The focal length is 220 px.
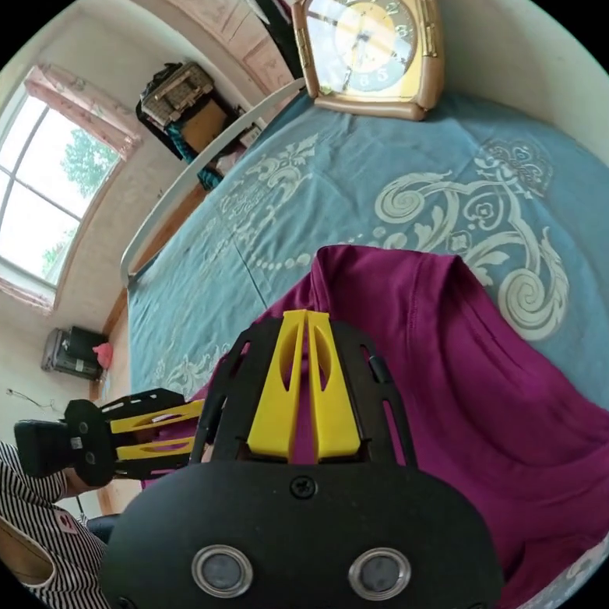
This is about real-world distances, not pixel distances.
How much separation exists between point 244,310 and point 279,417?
258 millimetres

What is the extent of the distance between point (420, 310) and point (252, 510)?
188 mm

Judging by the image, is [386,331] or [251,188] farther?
[251,188]

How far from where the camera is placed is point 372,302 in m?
0.209

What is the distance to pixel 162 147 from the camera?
6.025ft

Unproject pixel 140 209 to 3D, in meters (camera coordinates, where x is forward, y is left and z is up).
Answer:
(2.179, 2.055, 1.231)

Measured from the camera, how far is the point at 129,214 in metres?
2.133

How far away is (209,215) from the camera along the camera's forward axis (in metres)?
0.515

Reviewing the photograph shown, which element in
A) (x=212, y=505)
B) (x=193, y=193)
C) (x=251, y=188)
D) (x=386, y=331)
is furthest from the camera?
(x=193, y=193)

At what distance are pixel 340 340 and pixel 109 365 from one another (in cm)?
388.4

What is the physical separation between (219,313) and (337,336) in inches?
11.14

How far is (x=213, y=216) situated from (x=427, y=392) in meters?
0.558

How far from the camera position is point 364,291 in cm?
21.7

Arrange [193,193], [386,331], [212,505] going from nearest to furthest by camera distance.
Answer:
[212,505] → [386,331] → [193,193]

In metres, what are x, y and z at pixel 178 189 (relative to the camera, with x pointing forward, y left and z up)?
(0.559, 0.382, 0.357)

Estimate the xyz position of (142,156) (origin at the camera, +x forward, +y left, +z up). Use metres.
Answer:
(1.781, 1.828, 1.725)

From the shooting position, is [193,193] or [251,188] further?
[193,193]

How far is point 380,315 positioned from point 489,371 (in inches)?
4.34

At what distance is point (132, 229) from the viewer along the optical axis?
89.33 inches

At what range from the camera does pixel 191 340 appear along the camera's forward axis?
1.155ft

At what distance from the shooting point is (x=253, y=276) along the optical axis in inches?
12.82

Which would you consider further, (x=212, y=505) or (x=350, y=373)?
(x=350, y=373)

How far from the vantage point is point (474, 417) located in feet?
0.415
